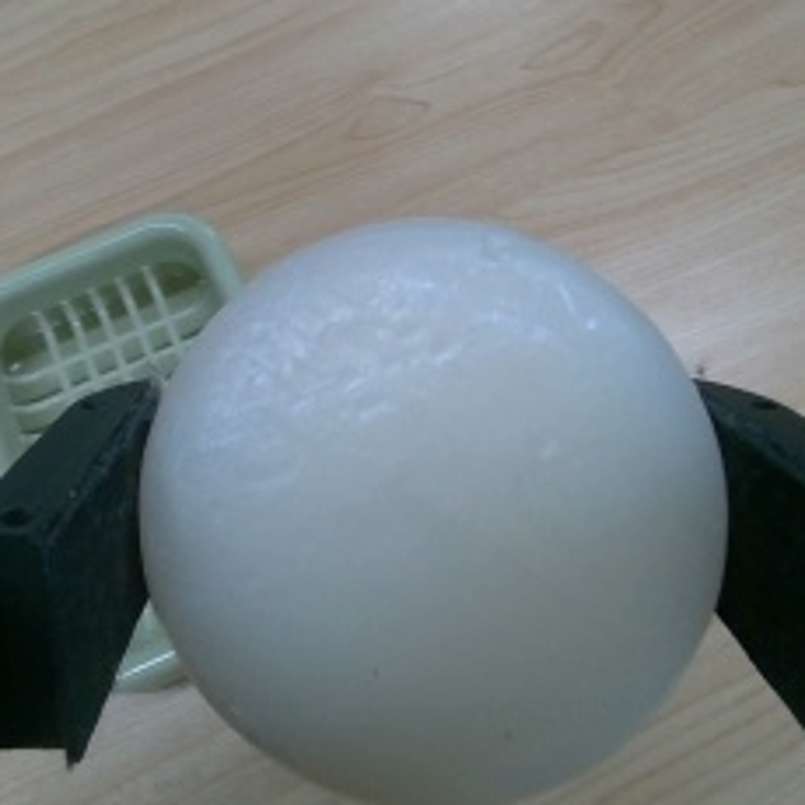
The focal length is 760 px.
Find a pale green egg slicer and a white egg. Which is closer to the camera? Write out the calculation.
Pale green egg slicer: pixel (82, 323), depth ~ 23.0 cm
White egg: pixel (435, 502), depth ~ 7.3 cm
Comparison: 7.3 < 23.0
Closer: white egg
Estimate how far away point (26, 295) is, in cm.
22.1
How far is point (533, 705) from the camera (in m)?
0.073
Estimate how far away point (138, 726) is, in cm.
21.0
